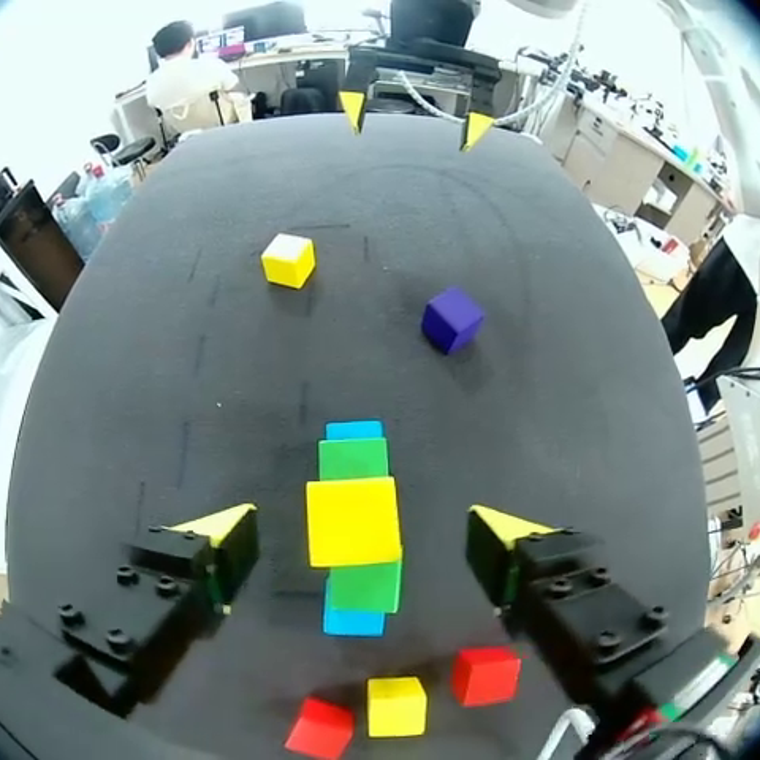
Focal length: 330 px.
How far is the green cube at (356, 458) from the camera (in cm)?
14.6
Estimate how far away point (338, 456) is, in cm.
14.6
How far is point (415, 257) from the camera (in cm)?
28.0
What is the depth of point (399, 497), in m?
0.196
